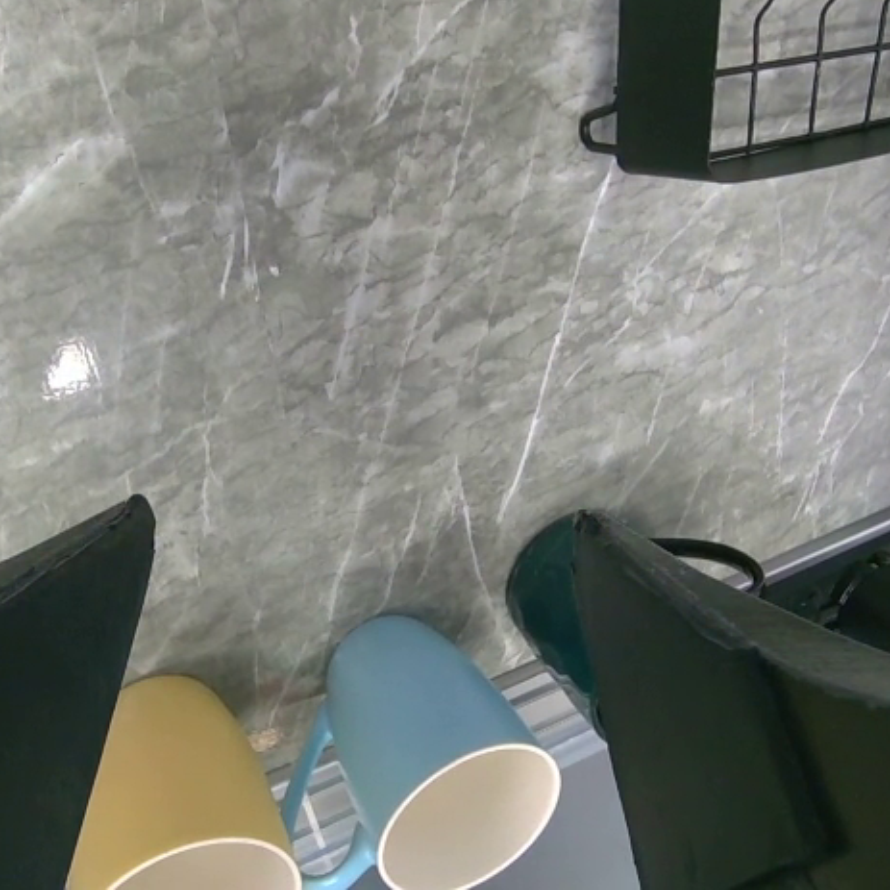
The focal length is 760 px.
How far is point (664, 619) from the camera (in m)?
0.102
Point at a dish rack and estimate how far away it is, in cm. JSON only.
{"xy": [754, 72], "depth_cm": 31.7}
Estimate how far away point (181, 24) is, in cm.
24.6
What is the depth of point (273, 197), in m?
0.279
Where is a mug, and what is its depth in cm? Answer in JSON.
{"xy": [456, 789], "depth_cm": 33.8}
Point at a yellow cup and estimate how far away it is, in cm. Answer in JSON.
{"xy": [183, 814], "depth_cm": 26.3}
